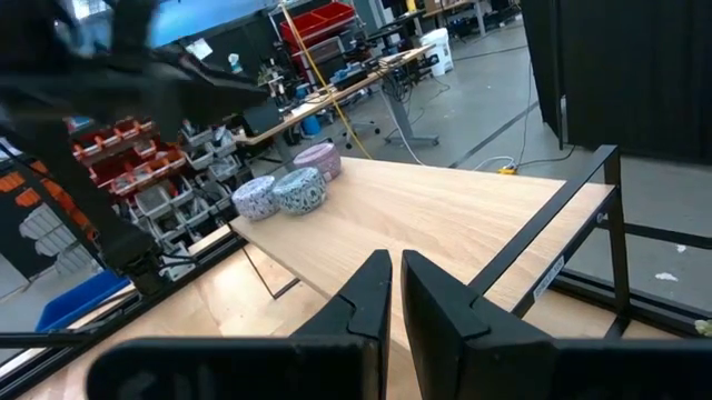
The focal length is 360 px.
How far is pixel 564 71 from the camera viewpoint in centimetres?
202.6

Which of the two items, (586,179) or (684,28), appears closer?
(586,179)

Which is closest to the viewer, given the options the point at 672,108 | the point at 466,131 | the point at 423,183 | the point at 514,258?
the point at 514,258

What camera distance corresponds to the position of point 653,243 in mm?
1425

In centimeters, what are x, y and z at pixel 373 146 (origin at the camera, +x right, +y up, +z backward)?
(15.7, 57.5, -372.2)

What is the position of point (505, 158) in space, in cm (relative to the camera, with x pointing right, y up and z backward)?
(102.0, 30.0, -247.7)

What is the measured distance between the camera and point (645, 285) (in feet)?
4.20

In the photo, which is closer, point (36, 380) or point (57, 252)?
point (36, 380)

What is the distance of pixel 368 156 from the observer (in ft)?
11.54

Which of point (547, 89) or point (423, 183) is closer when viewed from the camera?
point (423, 183)

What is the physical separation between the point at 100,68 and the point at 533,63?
8.497 ft

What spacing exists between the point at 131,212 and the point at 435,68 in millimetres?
4285

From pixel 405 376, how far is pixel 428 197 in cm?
18.6

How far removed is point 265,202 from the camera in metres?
0.46

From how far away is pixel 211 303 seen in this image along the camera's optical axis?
627mm

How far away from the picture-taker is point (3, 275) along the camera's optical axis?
3.38 m

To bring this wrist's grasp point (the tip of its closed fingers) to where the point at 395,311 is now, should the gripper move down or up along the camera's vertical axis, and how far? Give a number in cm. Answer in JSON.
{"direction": "down", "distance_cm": 5.6}

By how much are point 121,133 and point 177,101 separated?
2.12m

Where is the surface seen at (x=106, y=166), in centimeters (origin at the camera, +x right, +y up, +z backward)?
(-141.8, 20.0, -200.4)

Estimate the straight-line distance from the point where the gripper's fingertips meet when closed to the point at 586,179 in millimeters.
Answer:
192

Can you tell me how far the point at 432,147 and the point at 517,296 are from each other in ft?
9.88

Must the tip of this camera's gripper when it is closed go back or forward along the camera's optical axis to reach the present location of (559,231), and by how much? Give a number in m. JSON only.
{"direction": "forward", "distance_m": 0.141}

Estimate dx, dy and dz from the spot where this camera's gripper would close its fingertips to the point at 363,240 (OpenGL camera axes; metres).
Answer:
(-0.006, -0.018, -0.226)

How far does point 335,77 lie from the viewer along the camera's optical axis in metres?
3.01

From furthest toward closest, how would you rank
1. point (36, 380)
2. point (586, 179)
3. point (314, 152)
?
point (36, 380) → point (314, 152) → point (586, 179)

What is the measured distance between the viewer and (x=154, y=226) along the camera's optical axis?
7.122 ft

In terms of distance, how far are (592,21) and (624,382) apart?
7.397ft
